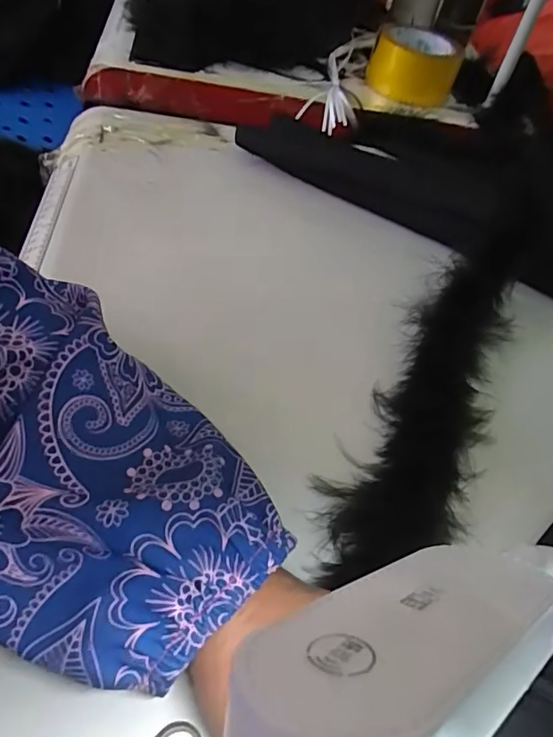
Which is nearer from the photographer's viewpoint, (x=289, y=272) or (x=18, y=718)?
(x=18, y=718)

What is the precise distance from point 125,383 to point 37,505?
0.225 ft

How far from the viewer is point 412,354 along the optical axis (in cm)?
35.4

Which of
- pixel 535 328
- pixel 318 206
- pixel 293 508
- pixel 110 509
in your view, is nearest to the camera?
pixel 110 509

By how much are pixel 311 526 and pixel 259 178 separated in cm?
32.1

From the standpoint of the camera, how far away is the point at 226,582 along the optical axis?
19.7 centimetres

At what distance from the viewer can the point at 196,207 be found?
440 millimetres

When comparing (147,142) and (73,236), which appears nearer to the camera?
(73,236)

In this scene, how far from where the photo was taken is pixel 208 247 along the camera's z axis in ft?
1.385

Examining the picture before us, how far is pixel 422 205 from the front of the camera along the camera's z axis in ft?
1.474

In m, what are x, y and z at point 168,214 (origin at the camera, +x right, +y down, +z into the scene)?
(-0.090, -0.128, 0.435)

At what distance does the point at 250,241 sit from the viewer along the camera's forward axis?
0.424m

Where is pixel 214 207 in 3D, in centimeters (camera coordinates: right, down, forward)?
(-5.2, -13.6, 44.2)

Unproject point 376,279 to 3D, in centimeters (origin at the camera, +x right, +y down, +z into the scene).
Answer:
(7.7, -6.8, 40.1)

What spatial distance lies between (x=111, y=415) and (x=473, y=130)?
1.989 ft

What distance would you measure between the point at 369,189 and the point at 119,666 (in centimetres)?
40.4

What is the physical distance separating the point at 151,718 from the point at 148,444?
10.9cm

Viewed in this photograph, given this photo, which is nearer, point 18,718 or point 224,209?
point 18,718

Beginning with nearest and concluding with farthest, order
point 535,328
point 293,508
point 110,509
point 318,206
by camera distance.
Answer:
point 110,509
point 293,508
point 535,328
point 318,206

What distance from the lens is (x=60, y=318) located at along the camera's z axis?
0.241 meters

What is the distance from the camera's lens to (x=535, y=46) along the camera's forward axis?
1.012m

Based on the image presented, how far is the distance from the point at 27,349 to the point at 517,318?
13.67 inches

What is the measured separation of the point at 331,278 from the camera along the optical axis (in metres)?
0.405
